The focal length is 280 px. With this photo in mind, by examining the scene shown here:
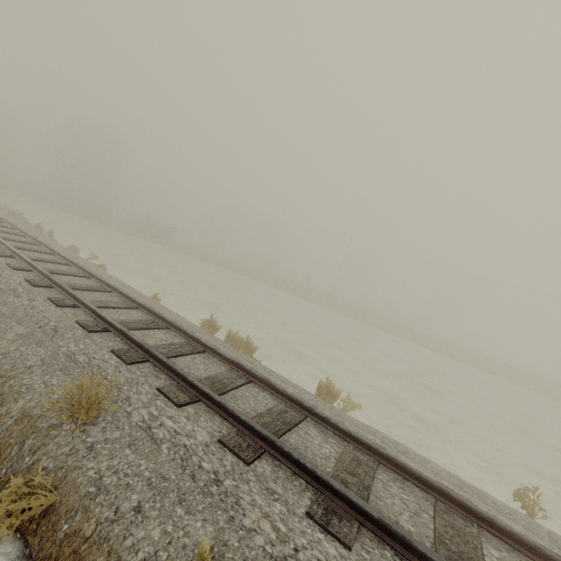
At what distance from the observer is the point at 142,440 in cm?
365

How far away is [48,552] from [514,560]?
5.41 metres

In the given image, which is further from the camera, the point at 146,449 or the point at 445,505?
the point at 445,505

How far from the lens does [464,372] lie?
80.8 ft

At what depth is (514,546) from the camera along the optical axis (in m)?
3.78

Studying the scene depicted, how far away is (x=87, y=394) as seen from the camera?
354cm

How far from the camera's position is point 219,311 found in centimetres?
1669

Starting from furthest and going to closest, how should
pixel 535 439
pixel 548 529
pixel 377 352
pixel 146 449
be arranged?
pixel 377 352 → pixel 535 439 → pixel 548 529 → pixel 146 449

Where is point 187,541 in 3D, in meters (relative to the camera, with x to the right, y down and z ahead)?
(-0.89, 2.48, 2.67)

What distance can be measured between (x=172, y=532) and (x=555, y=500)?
1148 cm

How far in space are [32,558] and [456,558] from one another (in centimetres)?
445

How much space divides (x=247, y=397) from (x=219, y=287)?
65.3 feet

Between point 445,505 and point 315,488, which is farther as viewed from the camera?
point 445,505

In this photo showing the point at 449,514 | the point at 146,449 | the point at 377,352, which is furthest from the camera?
the point at 377,352

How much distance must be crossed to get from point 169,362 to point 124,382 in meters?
0.80

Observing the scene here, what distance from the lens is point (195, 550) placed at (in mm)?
2615

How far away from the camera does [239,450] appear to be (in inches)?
149

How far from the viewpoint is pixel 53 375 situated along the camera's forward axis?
429 cm

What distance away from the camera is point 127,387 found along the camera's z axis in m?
4.46

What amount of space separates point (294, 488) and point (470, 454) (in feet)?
29.9

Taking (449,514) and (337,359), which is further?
(337,359)

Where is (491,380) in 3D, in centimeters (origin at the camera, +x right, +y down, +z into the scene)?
(1914, 911, 2547)
